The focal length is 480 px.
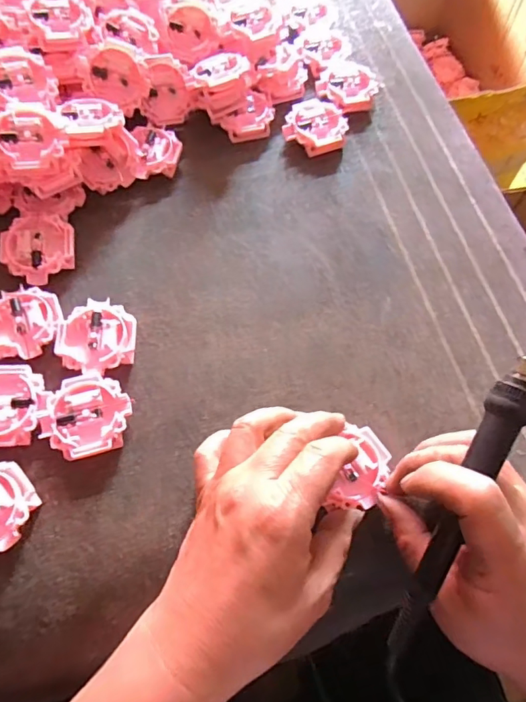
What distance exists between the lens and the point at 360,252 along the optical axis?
1.230 feet

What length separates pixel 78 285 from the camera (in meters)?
0.356

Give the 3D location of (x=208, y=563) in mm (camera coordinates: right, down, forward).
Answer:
(-26, 100, 225)

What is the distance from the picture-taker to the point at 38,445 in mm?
307

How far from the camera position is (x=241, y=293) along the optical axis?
35.7 centimetres

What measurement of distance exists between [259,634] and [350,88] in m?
0.437

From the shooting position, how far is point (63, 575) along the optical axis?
0.913 ft

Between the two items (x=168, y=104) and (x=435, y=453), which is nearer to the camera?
(x=435, y=453)

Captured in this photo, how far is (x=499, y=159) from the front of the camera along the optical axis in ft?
2.729

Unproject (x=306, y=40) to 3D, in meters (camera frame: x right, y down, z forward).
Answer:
(0.042, -0.297, 0.459)

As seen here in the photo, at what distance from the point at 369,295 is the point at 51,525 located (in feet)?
0.863

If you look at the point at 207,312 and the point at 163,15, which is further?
the point at 163,15

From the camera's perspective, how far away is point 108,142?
37.5 cm

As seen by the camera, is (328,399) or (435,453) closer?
(435,453)

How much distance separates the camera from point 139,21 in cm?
40.6

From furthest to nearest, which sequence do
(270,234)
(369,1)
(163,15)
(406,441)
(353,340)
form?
(369,1) → (163,15) → (270,234) → (353,340) → (406,441)

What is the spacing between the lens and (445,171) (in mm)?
412

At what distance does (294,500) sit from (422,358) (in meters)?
0.161

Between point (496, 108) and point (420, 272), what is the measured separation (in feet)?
1.740

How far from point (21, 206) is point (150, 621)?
31.2cm

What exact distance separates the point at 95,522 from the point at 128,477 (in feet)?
0.103

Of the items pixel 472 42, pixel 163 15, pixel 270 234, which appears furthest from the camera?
pixel 472 42

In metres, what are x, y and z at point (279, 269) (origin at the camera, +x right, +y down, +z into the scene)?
(0.013, -0.062, 0.367)
